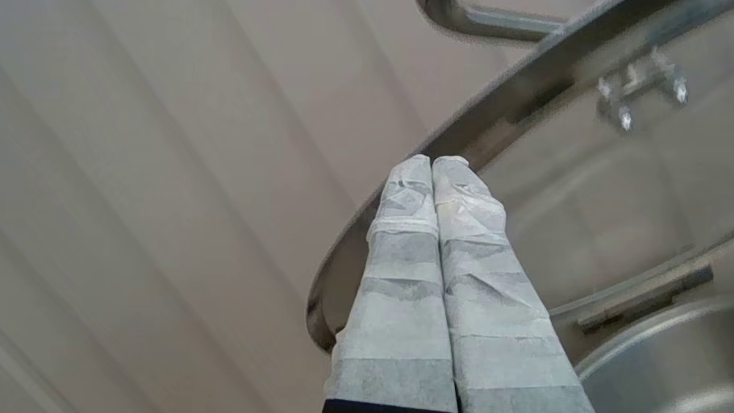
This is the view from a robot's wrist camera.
1. What's the range from the camera to pixel x=89, y=31? Report lengths in centimetres.
Around 33.2 centimeters.
2. Checking: how far is pixel x=705, y=351 from my camera right now? Report lengths in centimetres.
Around 34.3 centimeters.
3. How far away does pixel x=121, y=135 sit from the point where this was shot? Report lengths in centimetres.
Around 35.4 centimeters.
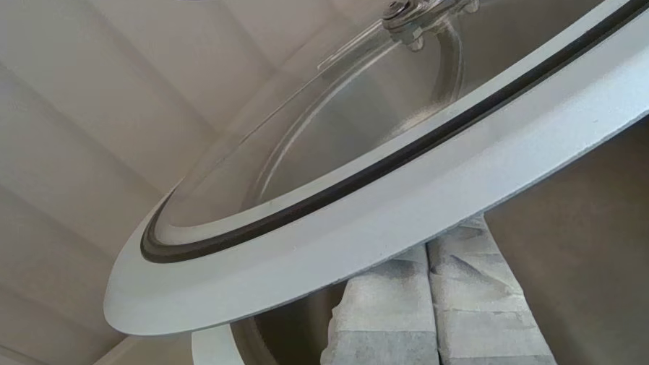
4. What's the range from the camera to pixel x=53, y=272? Report lengths in centimetres.
Around 45.7 centimeters.
5. Checking: how far is pixel x=66, y=230 from my camera right now? Report lengths in centimetres.
Around 43.9 centimeters.
6. How far away does pixel x=218, y=360 sit from the point where this was shot? Report lengths in centimetres.
Around 26.7 centimeters.
